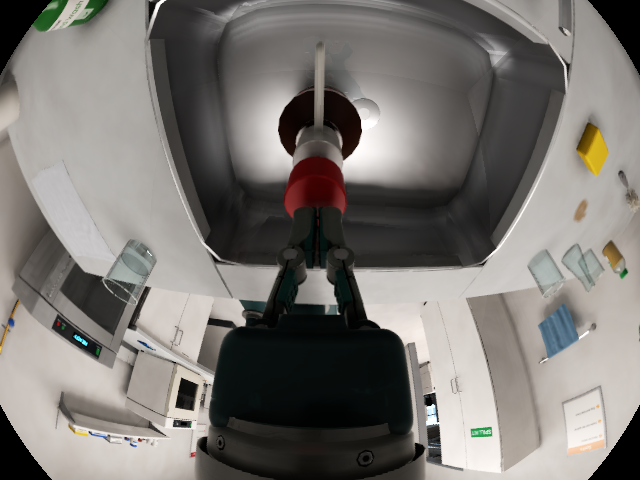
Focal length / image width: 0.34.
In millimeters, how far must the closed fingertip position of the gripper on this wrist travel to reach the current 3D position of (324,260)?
23

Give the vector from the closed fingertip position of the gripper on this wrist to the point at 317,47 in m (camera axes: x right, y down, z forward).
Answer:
(-0.001, -0.152, 0.008)

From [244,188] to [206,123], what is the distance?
197 mm

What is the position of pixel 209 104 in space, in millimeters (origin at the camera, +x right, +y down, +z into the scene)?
(-192, -235, 291)

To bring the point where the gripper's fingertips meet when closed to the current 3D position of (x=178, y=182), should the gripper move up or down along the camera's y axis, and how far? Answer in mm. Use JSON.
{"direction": "up", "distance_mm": 72}

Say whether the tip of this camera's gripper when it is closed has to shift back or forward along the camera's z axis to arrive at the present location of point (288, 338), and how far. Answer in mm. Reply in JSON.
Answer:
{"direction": "back", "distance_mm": 64}

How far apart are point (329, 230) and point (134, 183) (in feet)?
1.08

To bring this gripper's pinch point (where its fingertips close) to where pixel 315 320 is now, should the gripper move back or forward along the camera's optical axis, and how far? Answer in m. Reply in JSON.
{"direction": "back", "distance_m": 0.056}

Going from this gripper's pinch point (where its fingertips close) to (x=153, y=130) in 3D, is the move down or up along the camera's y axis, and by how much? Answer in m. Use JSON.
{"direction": "up", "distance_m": 0.130}

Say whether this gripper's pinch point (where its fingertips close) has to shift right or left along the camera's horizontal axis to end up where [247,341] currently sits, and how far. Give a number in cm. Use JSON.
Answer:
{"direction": "left", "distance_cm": 1.9}

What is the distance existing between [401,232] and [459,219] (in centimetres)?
16.2

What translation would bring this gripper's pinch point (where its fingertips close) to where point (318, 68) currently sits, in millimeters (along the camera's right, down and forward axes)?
(0, -132, 17)

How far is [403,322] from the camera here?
8.646 feet

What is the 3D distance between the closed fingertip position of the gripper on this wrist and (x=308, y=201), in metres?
0.02

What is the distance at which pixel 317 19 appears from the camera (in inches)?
9.00

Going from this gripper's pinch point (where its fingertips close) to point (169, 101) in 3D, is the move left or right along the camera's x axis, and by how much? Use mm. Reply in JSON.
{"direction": "left", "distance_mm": 188}

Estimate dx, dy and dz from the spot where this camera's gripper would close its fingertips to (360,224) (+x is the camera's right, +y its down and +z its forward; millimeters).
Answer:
(87, -27, 335)

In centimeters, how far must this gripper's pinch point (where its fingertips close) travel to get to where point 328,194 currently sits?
2.4

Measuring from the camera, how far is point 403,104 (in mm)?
335

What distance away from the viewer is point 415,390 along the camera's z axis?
2.67 m
